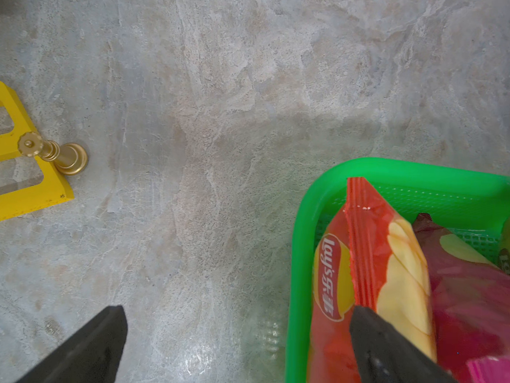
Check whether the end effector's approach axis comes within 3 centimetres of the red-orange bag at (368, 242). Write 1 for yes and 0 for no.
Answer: 0
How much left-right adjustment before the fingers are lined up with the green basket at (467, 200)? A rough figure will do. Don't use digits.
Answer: Right by twenty centimetres.
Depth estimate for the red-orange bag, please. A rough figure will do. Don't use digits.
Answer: Eleven centimetres.
